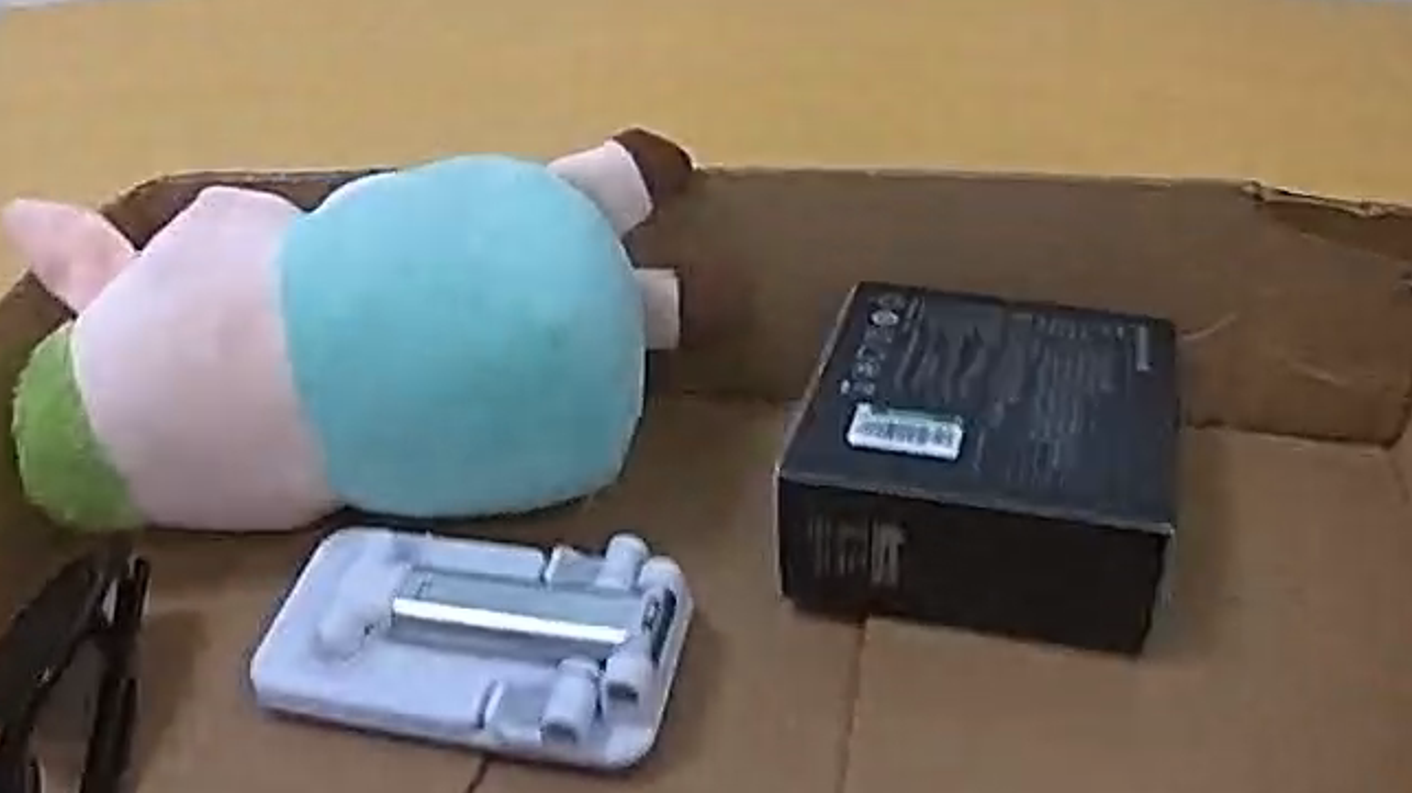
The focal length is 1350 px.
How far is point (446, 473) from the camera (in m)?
0.362
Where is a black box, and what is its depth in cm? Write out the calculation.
Position in the image: (982, 475)
Edge pixels: (784, 443), (1179, 490)
Apparent size = √((1179 - 784)² + (490 - 443)²) = 398 px
Physical size ≈ 9.9 cm
Depth = focal length · physical size / apparent size = 1350 · 9.9 / 398 = 33.6 cm
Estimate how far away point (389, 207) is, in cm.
35.7
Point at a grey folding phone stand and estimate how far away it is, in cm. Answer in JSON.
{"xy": [477, 651], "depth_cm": 32.9}
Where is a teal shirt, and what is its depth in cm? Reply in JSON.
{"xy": [356, 354], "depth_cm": 34.6}
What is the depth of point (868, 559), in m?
0.331
